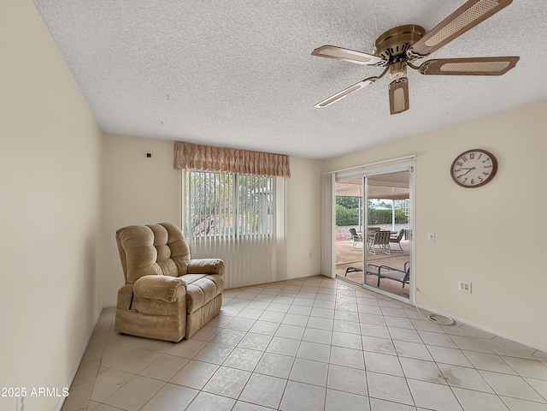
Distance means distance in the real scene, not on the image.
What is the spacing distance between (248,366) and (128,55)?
2525mm

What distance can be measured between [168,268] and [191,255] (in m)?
0.84

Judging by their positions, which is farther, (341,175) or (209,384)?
(341,175)

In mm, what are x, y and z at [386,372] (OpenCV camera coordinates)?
(914, 1349, 2031)

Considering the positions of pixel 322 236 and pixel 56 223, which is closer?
pixel 56 223

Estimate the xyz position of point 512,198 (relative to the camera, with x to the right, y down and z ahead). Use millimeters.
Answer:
(2416, -73, 2545)

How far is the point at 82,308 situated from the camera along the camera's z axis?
2.31m

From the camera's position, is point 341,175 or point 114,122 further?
point 341,175

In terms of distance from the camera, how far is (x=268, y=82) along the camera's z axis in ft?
6.73

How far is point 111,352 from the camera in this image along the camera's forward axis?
7.64 ft

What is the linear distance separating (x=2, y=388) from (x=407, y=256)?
160 inches

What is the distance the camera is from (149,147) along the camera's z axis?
372cm

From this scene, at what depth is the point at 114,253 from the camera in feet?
11.4

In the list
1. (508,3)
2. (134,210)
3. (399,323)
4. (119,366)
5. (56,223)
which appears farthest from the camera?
(134,210)

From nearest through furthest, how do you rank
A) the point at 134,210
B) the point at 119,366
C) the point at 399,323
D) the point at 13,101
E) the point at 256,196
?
the point at 13,101, the point at 119,366, the point at 399,323, the point at 134,210, the point at 256,196

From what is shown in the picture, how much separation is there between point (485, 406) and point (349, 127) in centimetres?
278

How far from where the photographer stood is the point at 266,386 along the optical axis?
1.88 meters

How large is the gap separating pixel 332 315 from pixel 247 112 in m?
2.62

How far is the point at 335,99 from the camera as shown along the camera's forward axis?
1.79m

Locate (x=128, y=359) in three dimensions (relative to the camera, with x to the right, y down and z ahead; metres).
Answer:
(-1.28, 1.36, 2.22)

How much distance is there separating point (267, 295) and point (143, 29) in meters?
3.51

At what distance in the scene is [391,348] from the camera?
2381 millimetres

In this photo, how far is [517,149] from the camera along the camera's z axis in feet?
8.25
